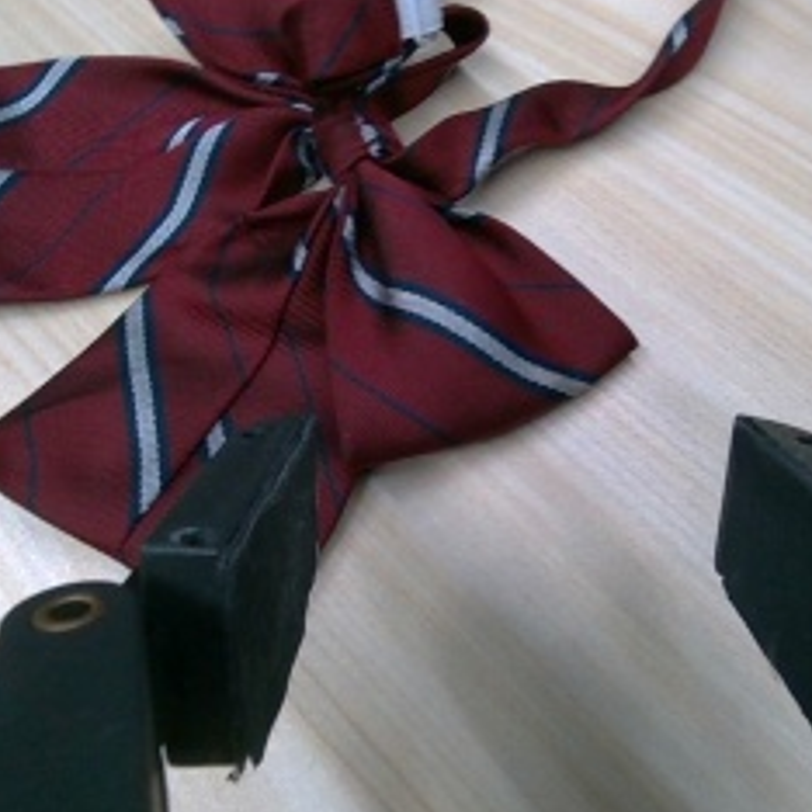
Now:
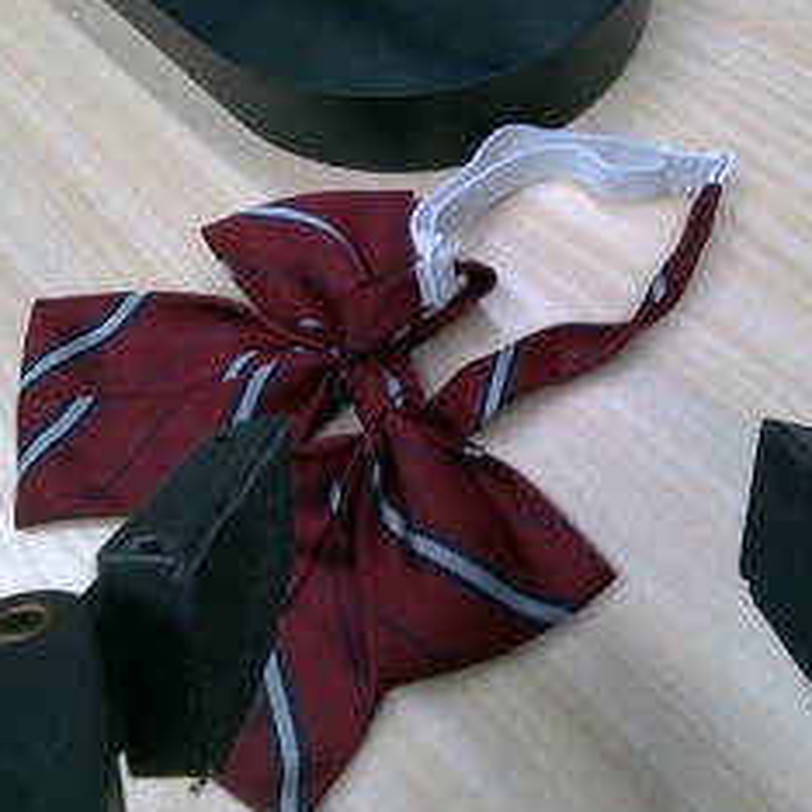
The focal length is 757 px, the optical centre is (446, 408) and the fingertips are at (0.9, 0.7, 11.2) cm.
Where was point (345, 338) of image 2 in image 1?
[310, 83]
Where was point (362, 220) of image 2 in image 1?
out of view
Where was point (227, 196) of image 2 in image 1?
out of view
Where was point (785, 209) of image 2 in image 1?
out of view
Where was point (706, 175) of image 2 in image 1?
out of view
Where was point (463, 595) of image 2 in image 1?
[458, 357]
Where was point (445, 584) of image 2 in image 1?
[435, 346]
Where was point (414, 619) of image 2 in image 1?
[397, 387]
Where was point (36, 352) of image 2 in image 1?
out of view
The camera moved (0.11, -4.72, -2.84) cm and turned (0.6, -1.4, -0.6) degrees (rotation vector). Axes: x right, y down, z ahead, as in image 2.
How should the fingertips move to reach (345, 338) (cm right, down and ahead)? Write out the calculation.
Same point in image 1: (310, 83)
Lens distortion: small
Without the rotation = (310, 83) rotated by (-0.6, 1.4, 0.6) degrees = (333, 92)
Shift in y = 92 - 338 = -246 px
Pixels from centre = 92 - 408 = -316 px
Depth = (focal length * move down - pixels from centre * move ahead) / shift = (757 * (-4.72) - (-316) * (-2.84)) / (-246) = (-3573.04 - 897.44) / (-246) = -4470.48 / (-246) = 18.2 cm
Right of the camera = (x - centre x) * depth / focal length = (345 - 446) * 18.2 / 757 = -2.4 cm
Down from the camera = (y - centre y) * depth / focal length = (338 - 408) * 18.2 / 757 = -1.7 cm
From the fingertips = (right, down, depth) - fingertips = (-2.4, -1.7, 18.2) - (0.9, 0.7, 11.2) = (-3.3, -2.4, 7.0) cm
Would closing now pinch that exact spot? no
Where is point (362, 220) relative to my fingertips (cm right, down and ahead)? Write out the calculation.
Same point in image 1: out of view, so can't triangulate
Estimated depth ≈ 20.9 cm
Right of the camera = (x - centre x) * depth / focal length = (362 - 446) * 20.9 / 757 = -2.3 cm
Down from the camera = (y - centre y) * depth / focal length = (220 - 408) * 20.9 / 757 = -5.2 cm
From the fingertips = (right, down, depth) - fingertips = (-2.3, -5.2, 20.9) - (0.9, 0.7, 11.2) = (-3.2, -5.9, 9.7) cm
Would closing now pinch that exact spot? no
